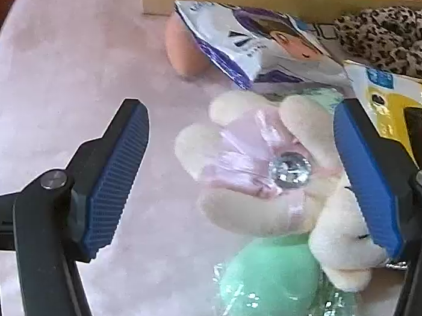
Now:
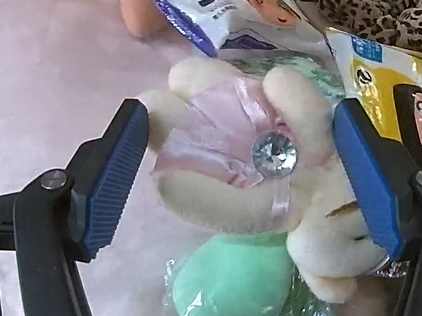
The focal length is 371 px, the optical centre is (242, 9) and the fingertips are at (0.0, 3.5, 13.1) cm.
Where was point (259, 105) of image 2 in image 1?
[275, 130]
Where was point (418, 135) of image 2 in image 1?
out of view
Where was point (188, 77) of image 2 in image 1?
[222, 110]
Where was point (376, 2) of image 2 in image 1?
[390, 36]
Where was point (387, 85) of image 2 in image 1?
[399, 108]
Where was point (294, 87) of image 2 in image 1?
[304, 112]
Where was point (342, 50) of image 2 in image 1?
[358, 79]
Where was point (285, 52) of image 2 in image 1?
[311, 84]
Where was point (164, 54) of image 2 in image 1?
[206, 90]
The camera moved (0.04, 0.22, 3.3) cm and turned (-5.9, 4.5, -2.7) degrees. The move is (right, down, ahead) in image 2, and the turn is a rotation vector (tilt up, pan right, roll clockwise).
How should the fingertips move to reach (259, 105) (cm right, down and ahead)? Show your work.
In image 1: (275, 130)
Lens distortion: too large to triangulate
Depth by eye ≈ 11.6 cm
Right of the camera = (x - centre x) * depth / focal length = (259 - 242) * 11.6 / 371 = 0.5 cm
Down from the camera = (y - centre y) * depth / focal length = (105 - 9) * 11.6 / 371 = 3.0 cm
From the fingertips = (right, down, depth) - fingertips = (0.5, 3.0, 11.6) - (0.0, 3.5, 13.1) = (0.5, -0.5, -1.5) cm
Is that point where the fingertips would close? yes
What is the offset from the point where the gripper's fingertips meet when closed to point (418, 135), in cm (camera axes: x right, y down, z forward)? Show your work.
In image 1: out of view, so can't triangulate
Depth by eye ≈ 15.8 cm
Right of the camera ≈ 8.5 cm
Down from the camera ≈ 6.1 cm
From the fingertips = (right, down, depth) - fingertips = (8.5, 6.1, 15.8) - (0.0, 3.5, 13.1) = (8.5, 2.6, 2.7) cm
Is that point where the fingertips would close? no
